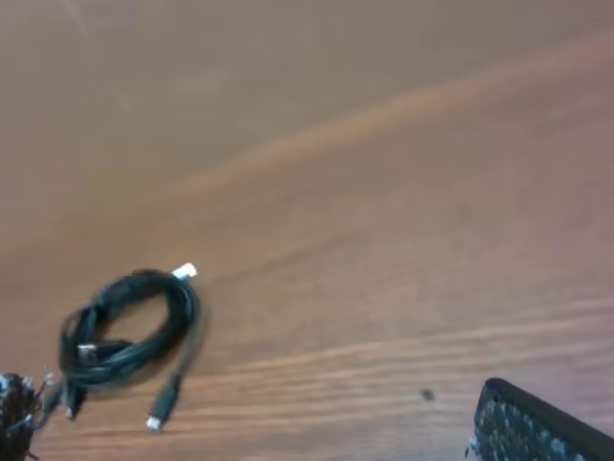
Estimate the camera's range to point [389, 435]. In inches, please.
about 9.6 inches
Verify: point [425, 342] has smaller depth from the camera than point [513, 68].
yes
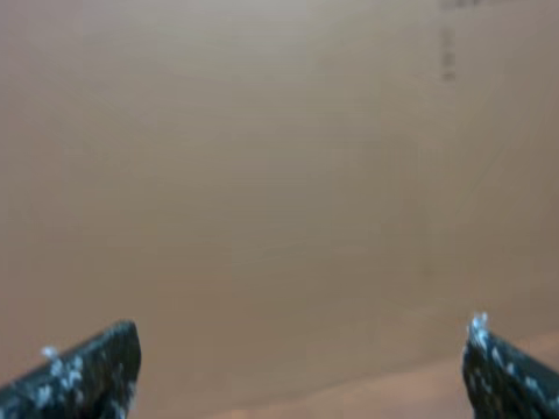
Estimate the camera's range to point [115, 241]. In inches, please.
about 23.8 inches
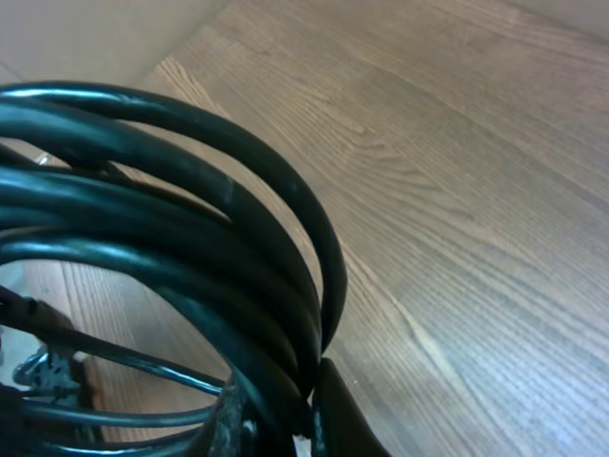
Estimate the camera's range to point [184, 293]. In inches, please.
about 2.8 inches
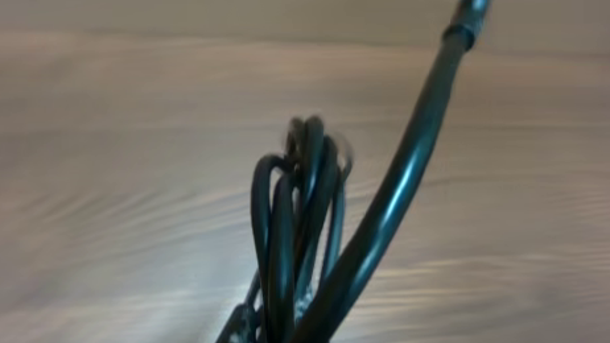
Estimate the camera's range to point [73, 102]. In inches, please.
about 20.6 inches
